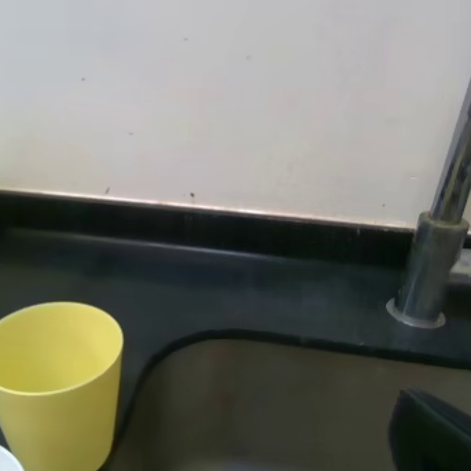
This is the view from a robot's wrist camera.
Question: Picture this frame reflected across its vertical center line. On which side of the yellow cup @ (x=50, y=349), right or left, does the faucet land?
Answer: left

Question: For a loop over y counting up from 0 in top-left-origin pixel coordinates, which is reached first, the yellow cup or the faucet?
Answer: the faucet

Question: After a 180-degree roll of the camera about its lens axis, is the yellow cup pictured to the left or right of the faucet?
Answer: right

